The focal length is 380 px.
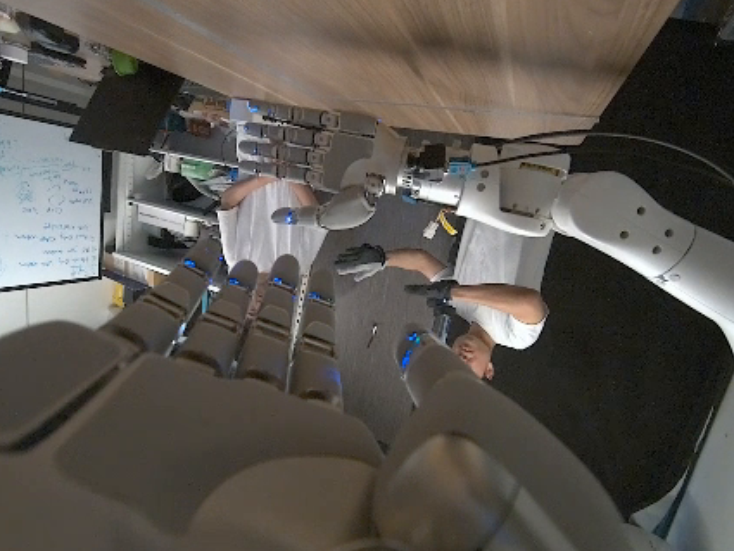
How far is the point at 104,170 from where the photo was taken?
198.5 cm

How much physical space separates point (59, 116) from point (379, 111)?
6.346ft

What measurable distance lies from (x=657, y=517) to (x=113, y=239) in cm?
296.1

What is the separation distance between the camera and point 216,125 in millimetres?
2028

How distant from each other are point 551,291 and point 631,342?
0.350 m

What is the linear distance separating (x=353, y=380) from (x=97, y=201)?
171.9 centimetres

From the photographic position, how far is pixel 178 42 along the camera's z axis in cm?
52.3

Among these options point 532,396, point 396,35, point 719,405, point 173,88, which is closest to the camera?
point 396,35

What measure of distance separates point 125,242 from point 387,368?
67.60 inches

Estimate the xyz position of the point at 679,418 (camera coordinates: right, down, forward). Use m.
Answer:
(1.249, 0.538, 1.654)

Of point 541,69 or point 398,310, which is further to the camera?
point 398,310

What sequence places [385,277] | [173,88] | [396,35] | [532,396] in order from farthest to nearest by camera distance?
[385,277] > [532,396] > [173,88] > [396,35]

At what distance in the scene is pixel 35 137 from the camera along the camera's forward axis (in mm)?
1673

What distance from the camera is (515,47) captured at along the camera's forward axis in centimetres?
38.0

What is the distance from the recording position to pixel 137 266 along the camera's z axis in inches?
84.29

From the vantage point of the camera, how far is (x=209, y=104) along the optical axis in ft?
6.250

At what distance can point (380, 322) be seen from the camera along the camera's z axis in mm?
2232

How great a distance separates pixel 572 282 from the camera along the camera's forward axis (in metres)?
1.773

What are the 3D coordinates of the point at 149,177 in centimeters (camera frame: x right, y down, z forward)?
(-134.2, -55.7, 225.4)

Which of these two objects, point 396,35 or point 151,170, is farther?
point 151,170

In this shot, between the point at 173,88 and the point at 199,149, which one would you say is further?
the point at 199,149

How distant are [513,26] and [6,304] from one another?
2533 mm

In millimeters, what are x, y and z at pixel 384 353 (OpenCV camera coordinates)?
(91, 422, 2237)
